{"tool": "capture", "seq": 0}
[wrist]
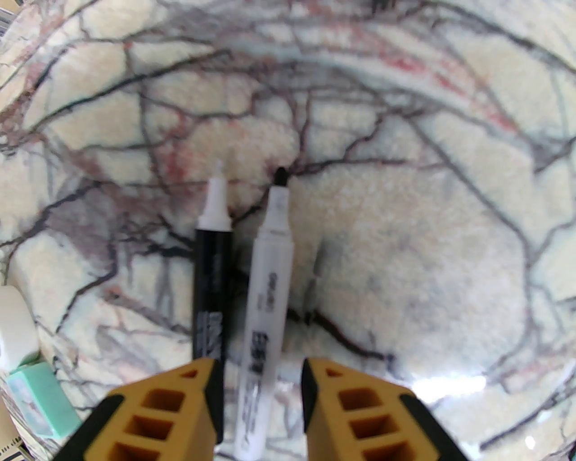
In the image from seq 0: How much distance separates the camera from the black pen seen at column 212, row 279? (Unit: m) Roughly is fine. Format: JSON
{"estimate_m": 0.11}
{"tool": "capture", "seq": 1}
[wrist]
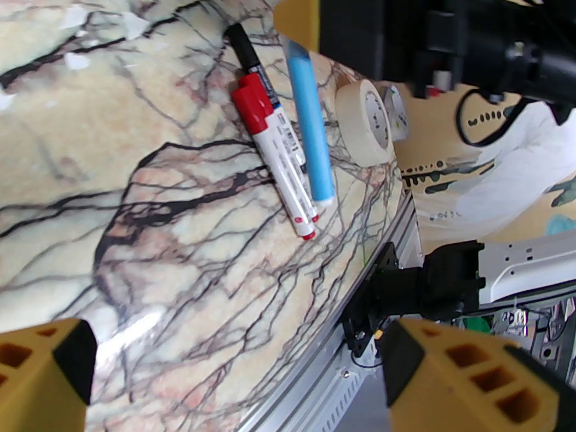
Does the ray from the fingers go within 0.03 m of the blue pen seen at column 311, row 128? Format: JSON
{"estimate": false}
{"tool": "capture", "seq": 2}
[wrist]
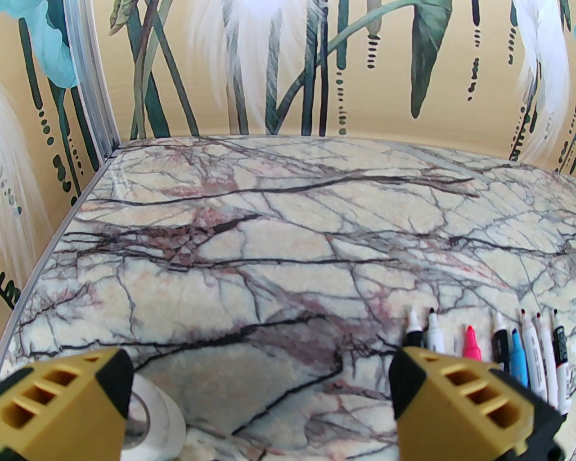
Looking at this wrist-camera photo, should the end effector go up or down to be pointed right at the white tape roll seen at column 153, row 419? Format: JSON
{"estimate": "down"}
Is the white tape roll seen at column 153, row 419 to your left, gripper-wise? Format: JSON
{"estimate": true}
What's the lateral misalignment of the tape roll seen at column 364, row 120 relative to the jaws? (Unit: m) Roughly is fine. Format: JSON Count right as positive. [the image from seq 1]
{"right_m": 0.17}
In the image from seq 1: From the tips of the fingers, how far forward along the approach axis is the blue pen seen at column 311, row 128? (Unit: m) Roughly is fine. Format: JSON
{"estimate_m": 0.14}
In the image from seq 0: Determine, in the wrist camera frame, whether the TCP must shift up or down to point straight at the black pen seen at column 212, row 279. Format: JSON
{"estimate": "up"}
